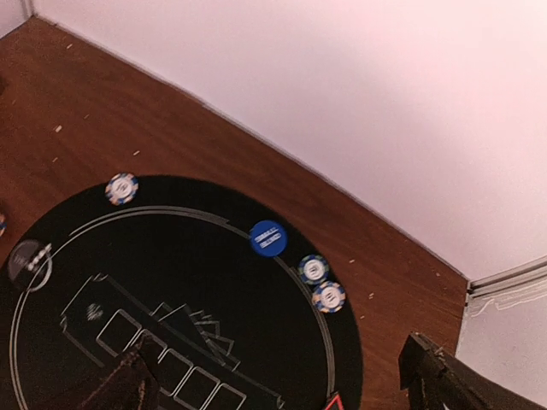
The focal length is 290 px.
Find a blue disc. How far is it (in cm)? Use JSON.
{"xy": [268, 235], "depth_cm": 37.2}
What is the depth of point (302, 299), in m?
0.353
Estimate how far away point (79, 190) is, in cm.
31.5
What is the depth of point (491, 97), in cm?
24.1
